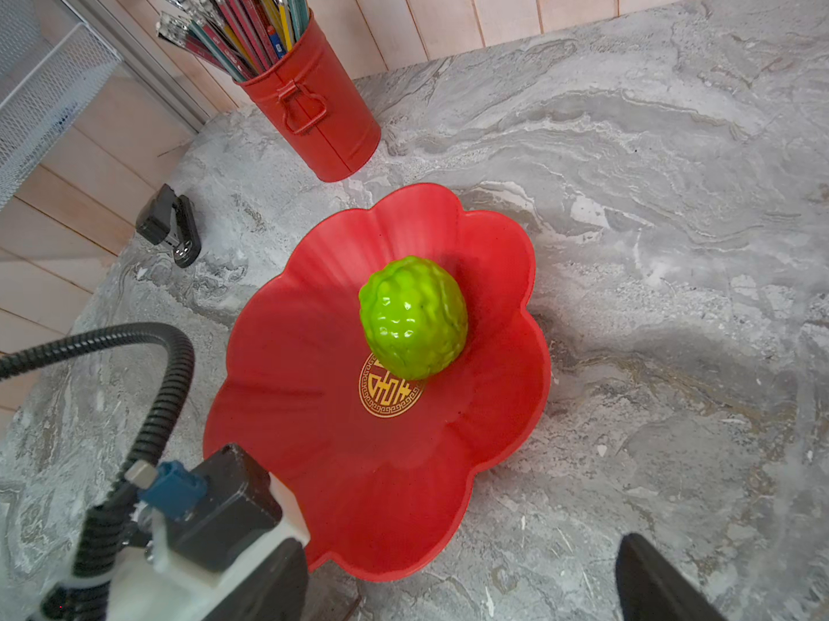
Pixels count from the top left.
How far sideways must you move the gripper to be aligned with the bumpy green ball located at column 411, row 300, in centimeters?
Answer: 2.4 cm to the left
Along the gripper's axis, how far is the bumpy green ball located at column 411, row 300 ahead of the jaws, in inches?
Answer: about 5.9 in
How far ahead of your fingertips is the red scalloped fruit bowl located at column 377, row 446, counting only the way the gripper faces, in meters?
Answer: about 0.150 m
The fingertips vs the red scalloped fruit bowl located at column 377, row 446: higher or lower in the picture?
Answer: lower
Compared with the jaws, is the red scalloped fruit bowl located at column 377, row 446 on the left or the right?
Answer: left
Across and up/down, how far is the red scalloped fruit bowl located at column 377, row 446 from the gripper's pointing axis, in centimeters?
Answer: 5.3 cm to the left; 10.0 cm down
